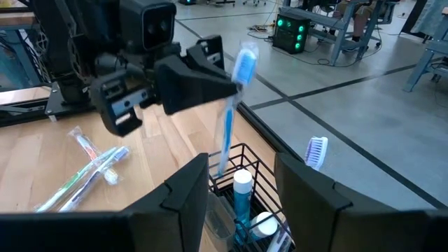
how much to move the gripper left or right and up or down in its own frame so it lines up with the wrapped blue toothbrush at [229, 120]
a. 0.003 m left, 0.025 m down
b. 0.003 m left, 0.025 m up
a
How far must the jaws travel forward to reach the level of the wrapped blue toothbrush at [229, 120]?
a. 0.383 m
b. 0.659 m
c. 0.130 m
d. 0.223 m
c
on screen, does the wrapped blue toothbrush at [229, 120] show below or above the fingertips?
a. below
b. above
b
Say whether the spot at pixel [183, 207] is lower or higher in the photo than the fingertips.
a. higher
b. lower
b
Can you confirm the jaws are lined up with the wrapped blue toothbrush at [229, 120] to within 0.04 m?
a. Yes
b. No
a
